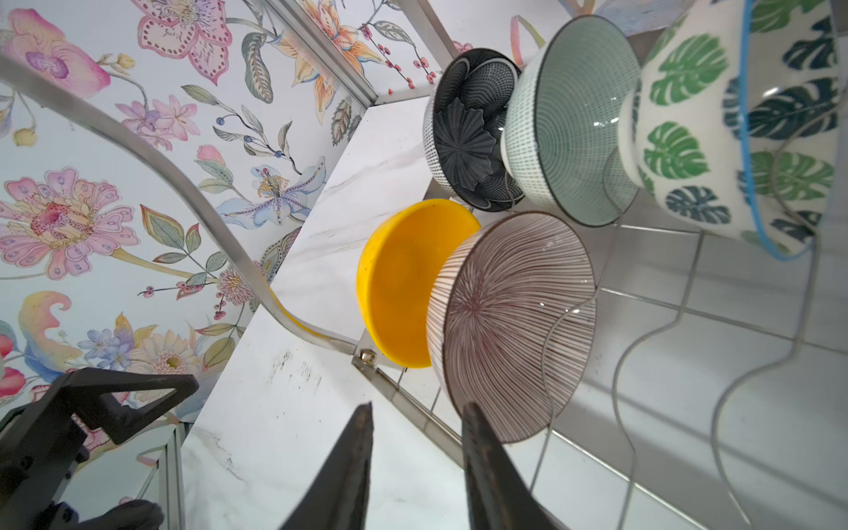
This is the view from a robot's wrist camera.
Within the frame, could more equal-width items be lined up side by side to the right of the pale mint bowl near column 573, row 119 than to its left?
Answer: no
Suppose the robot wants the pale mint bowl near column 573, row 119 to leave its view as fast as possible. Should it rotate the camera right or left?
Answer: left
